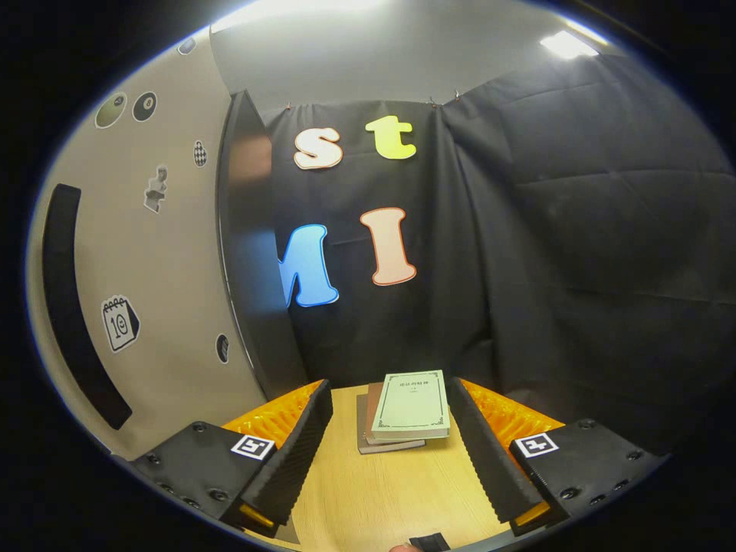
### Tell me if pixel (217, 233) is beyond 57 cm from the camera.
nope

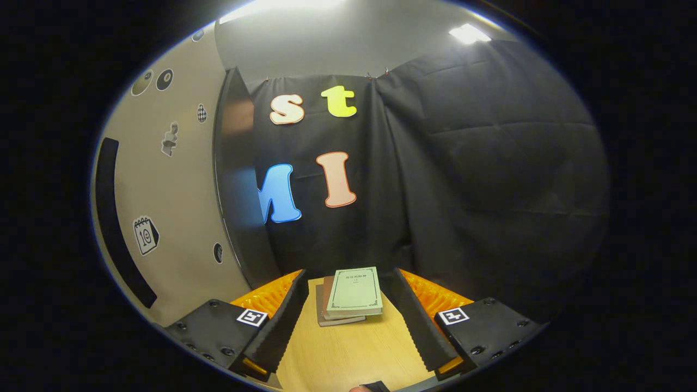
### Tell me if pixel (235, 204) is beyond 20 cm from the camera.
yep

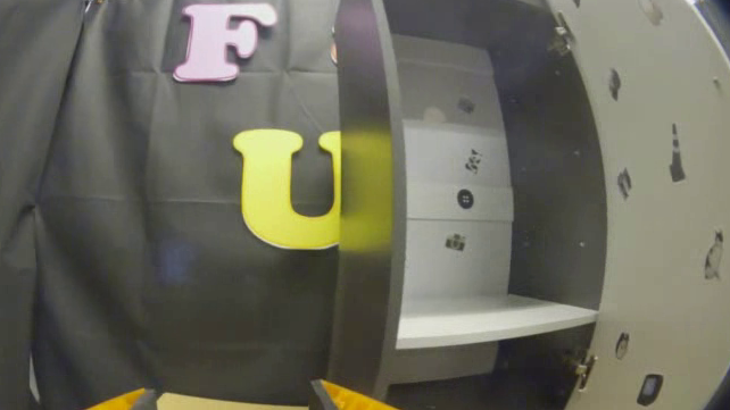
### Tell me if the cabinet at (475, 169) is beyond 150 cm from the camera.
nope

